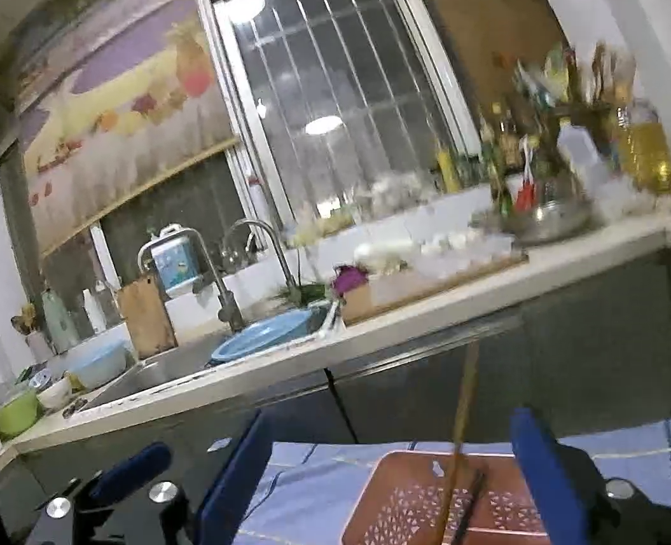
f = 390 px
For this image, determine the depth of the surface at <556, 345>. I need it in inches.

25.4

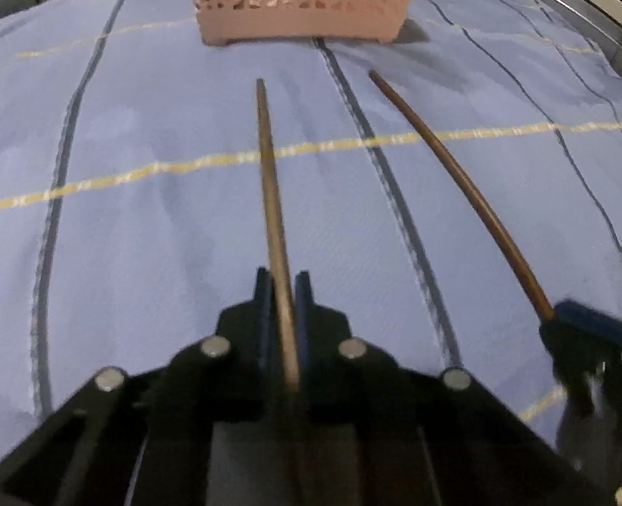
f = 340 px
For this image, determine the depth of the surface at <187, 51>. I need it in inches.

7.3

